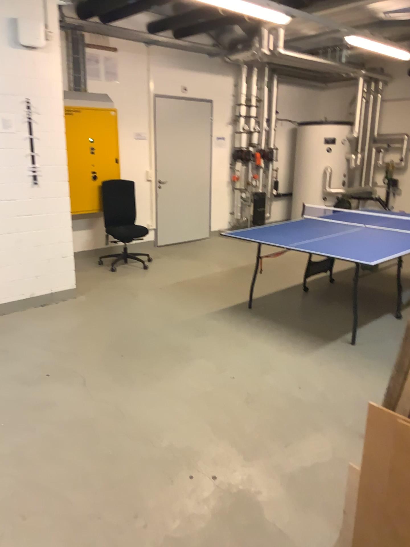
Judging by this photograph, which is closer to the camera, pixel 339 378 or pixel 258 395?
pixel 258 395

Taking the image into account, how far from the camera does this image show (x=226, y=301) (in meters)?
4.66

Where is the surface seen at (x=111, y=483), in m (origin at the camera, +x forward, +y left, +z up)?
(2.14, 0.44, -1.02)

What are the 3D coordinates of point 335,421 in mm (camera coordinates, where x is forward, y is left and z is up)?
(2643, -766, -895)

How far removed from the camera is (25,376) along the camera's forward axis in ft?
10.1

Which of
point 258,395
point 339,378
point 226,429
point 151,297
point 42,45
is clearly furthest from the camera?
point 151,297

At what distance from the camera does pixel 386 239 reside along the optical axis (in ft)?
13.4

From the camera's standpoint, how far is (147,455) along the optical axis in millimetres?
2336

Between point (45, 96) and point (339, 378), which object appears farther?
point (45, 96)

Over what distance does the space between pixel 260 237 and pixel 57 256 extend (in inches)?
79.2

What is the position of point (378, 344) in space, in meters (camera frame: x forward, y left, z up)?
(3.68, -1.41, -0.62)

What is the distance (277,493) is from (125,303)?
9.11ft

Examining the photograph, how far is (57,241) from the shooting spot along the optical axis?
14.6ft

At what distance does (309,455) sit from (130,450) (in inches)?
36.8

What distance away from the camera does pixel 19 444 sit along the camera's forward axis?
94.3 inches

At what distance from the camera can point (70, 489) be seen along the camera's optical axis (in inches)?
82.4

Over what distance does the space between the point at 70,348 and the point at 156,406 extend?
3.55ft

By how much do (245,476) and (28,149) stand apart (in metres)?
3.30

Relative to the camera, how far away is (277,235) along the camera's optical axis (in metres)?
4.14

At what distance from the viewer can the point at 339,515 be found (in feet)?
6.34

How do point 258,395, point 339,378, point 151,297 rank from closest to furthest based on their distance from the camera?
point 258,395 → point 339,378 → point 151,297

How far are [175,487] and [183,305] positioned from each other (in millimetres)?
2489

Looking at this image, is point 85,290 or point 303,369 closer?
point 303,369
